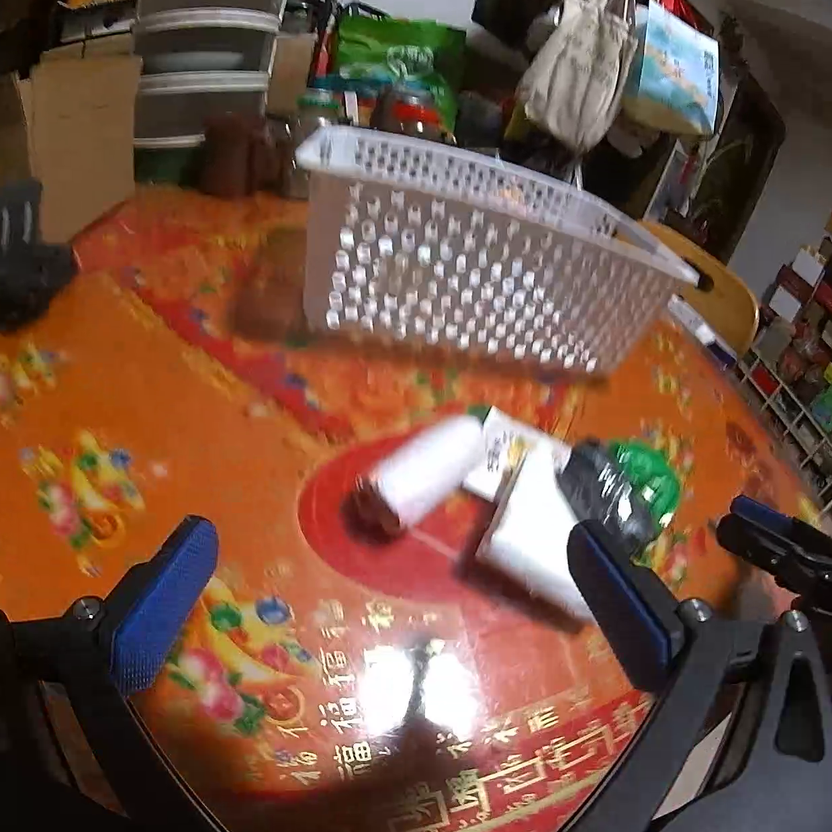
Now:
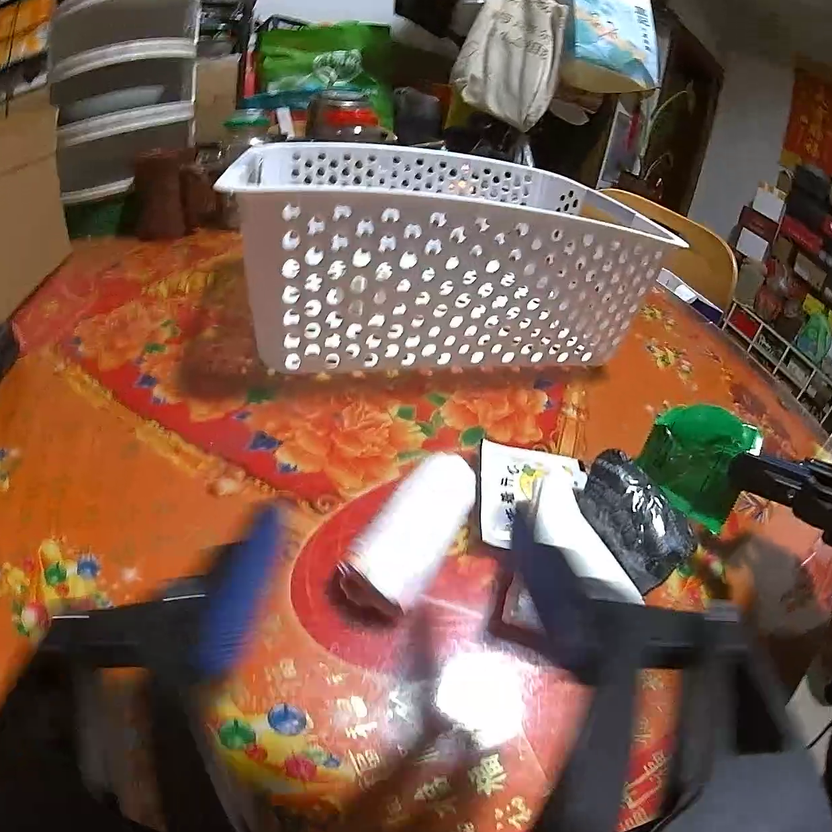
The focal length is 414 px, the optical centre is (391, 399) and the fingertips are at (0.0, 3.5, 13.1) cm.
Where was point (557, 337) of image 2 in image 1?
[566, 340]
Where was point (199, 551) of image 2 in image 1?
[224, 460]
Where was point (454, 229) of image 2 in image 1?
[491, 230]
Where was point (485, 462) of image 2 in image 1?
[486, 427]
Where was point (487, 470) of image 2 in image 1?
[484, 437]
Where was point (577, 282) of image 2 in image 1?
[589, 295]
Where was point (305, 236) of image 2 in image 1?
[362, 215]
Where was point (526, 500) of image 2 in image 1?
[510, 467]
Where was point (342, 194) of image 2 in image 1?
[398, 183]
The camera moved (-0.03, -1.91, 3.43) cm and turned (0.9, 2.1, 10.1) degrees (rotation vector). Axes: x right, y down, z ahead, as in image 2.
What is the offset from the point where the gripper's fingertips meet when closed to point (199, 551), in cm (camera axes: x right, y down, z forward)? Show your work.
Same point in image 1: (224, 460)
Lens distortion: too large to triangulate
Depth by eye ≈ 16.1 cm
Right of the camera ≈ -8.6 cm
Down from the camera ≈ 6.8 cm
From the fingertips = (right, down, depth) - fingertips = (-8.6, 6.8, 16.1) - (0.0, 3.5, 13.1) = (-8.6, 3.3, 3.0) cm
Between the fingers? no
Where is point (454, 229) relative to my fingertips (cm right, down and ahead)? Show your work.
Same point in image 1: (491, 230)
Lens distortion: too large to triangulate
Depth by eye ≈ 19.2 cm
Right of the camera ≈ 3.1 cm
Down from the camera ≈ -8.4 cm
From the fingertips = (right, down, depth) - fingertips = (3.1, -8.4, 19.2) - (0.0, 3.5, 13.1) = (3.1, -11.9, 6.1) cm
Between the fingers? no
